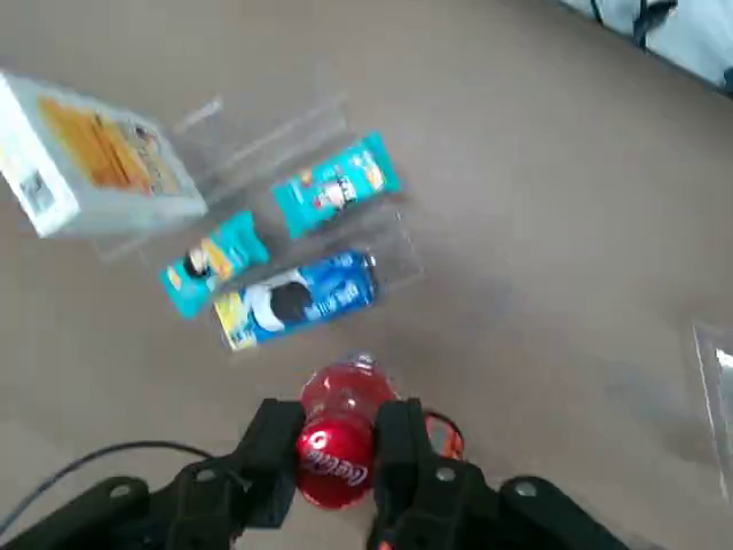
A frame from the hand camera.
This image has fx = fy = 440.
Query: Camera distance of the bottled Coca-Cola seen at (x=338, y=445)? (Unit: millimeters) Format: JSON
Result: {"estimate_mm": 122}
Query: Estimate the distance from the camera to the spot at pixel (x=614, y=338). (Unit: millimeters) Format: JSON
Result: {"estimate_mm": 529}
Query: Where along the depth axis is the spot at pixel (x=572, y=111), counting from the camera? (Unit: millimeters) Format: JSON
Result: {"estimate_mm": 498}
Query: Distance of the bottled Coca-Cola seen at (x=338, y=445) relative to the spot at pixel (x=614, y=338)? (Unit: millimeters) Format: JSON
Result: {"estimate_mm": 507}
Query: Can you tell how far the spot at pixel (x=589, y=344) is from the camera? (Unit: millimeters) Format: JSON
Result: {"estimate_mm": 534}
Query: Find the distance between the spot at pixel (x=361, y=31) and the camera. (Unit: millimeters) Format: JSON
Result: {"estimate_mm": 519}
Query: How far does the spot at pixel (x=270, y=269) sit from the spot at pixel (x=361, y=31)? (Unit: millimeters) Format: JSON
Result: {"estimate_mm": 301}
